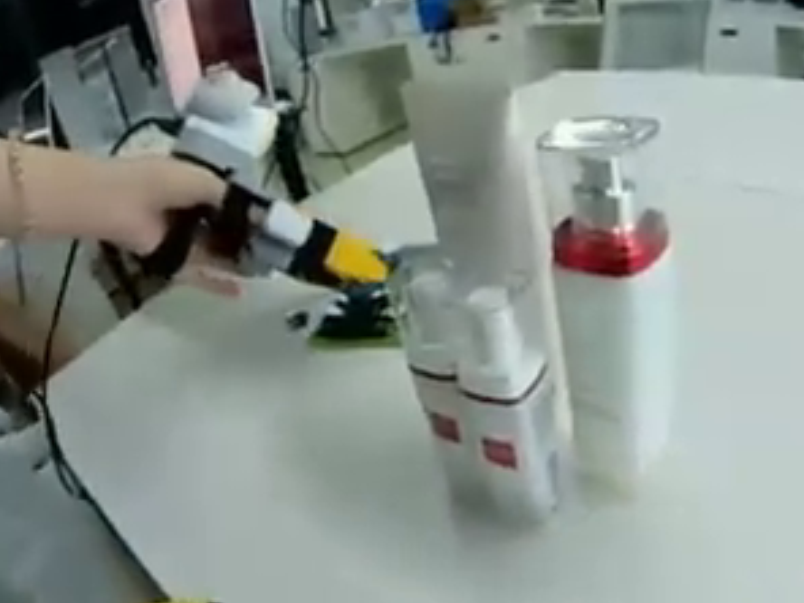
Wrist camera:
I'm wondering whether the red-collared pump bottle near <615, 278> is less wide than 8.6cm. yes
